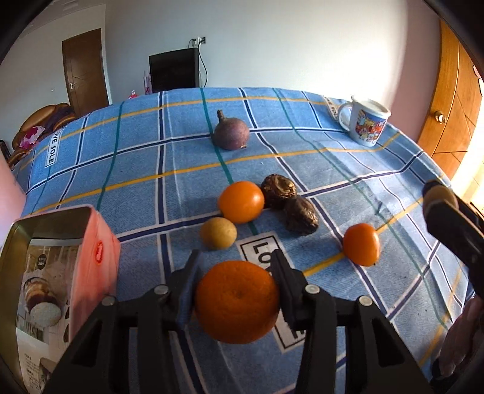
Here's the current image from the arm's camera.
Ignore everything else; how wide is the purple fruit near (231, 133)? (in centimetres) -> ~4.8 centimetres.
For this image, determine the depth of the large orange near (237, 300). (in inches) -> ~3.1 inches.
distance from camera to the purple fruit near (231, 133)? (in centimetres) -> ~22.6 centimetres.
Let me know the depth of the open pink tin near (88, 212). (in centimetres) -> ~11.0 centimetres.
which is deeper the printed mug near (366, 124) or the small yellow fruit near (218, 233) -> The printed mug.
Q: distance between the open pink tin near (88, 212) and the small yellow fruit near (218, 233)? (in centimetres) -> ~10.6 centimetres.
